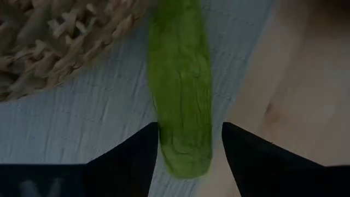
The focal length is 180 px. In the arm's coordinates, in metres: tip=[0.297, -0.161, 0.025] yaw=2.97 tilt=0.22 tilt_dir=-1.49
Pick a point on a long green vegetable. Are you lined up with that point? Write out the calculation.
Long green vegetable: pixel (180, 98)
Going straight down, the gripper lands at: (192, 128)
Error right in the picture ≈ -0.007 m
Error up in the picture ≈ 0.019 m
Picture right, in the arm's axes = (cos(yaw), sin(yaw)) = (cos(2.97), sin(2.97)) = (-0.985, 0.171)
Picture up, in the arm's axes = (-sin(yaw), cos(yaw)) = (-0.171, -0.985)
Move = error right × picture right + error up × picture up = -0.007 × (-0.985, 0.171) + 0.019 × (-0.171, -0.985) = (0.004, -0.020) m
Target = tip + move = (0.297, -0.161) + (0.004, -0.020) = (0.301, -0.181) m
Distance to move = √(0.004² + (-0.020)²) = 0.02040 m
Lined up (within 0.02 m)? 0.02040 ≥ 0.02, so no
